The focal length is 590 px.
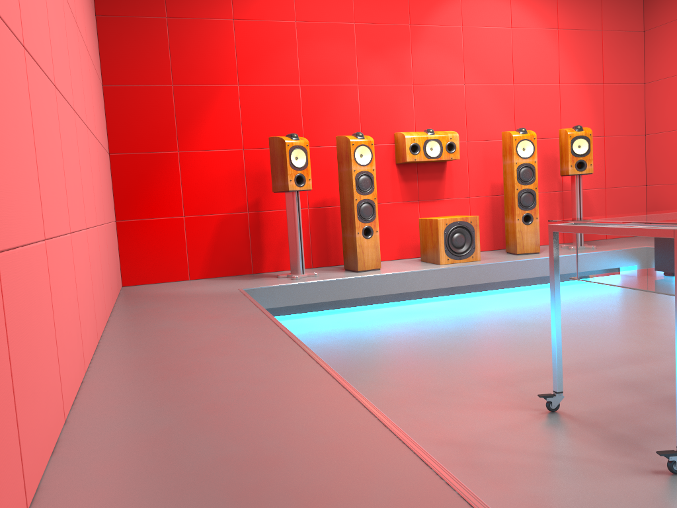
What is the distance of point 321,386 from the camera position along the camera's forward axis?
1.77 metres

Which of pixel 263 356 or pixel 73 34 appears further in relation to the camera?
pixel 73 34

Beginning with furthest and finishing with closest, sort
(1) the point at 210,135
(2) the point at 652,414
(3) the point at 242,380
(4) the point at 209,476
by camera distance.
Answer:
(1) the point at 210,135 → (2) the point at 652,414 → (3) the point at 242,380 → (4) the point at 209,476

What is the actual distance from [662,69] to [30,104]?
5765 mm

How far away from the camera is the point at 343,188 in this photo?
14.7 feet

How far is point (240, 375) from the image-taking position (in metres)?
1.95

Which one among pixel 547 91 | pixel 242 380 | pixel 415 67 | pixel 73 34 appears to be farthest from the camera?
pixel 547 91

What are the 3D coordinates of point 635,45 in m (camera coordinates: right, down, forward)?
(2.89, -2.03, 5.71)

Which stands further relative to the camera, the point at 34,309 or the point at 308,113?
the point at 308,113

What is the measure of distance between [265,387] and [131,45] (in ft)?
11.4

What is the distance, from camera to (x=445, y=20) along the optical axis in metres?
5.10

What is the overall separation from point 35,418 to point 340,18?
4283mm

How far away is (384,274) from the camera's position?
13.9ft

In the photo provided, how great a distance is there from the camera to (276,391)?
1752mm

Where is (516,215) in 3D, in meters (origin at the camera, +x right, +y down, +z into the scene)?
(1.47, -0.32, 4.86)

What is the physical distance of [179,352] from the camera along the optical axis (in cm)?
231

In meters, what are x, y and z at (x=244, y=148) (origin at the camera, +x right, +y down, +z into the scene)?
(-0.75, -0.84, 4.66)

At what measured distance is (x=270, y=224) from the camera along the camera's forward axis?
188 inches

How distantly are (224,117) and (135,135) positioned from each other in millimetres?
686

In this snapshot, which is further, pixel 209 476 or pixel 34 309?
pixel 34 309

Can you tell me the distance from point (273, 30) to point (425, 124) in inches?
59.0

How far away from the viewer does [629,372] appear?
2.50 metres

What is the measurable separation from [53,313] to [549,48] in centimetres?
515
